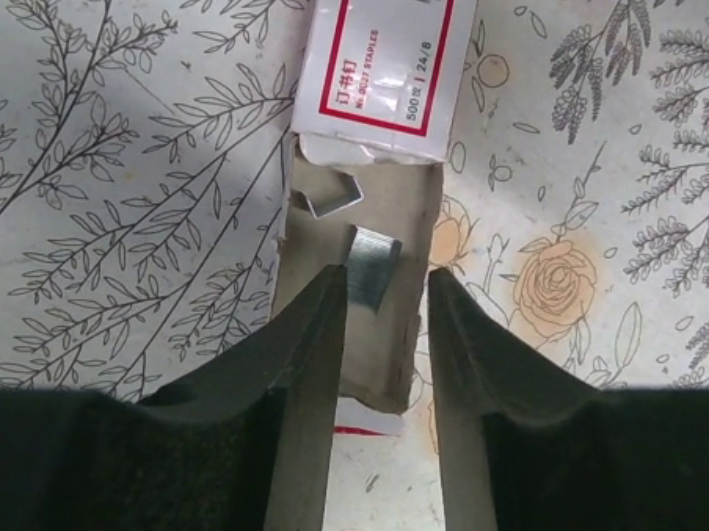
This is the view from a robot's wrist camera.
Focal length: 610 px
Query: How far does the staple box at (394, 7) sit to either side of the jaws? Use cm.
Result: 0.3 cm to the right
Query: How much more forward travel do the fingers need to be level with the staple box?
A. 3.0 cm
B. 4.7 cm
C. 1.9 cm
Result: B
